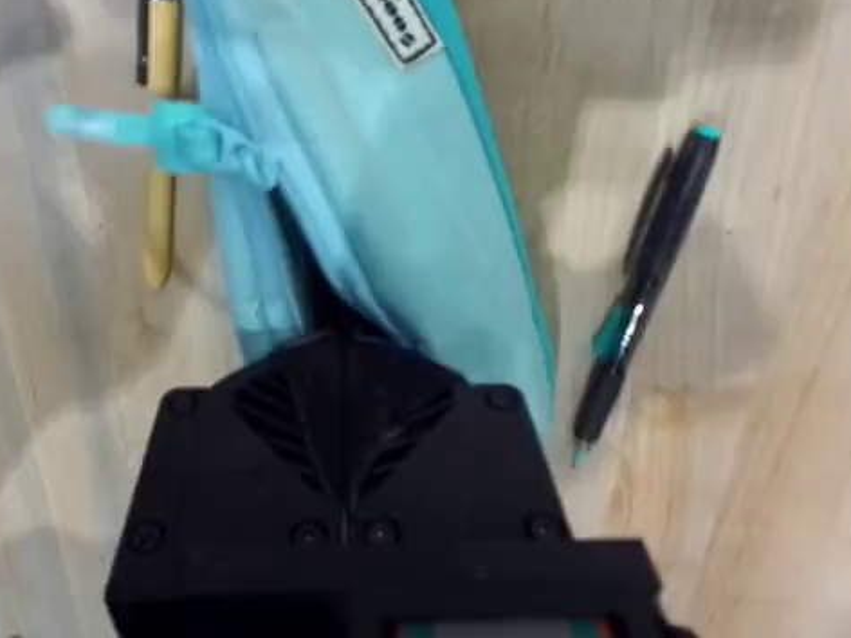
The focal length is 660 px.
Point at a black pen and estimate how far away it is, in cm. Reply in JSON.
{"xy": [677, 188], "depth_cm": 22.8}
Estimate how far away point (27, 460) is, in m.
0.344
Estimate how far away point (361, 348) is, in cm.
17.8
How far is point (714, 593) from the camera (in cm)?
30.9
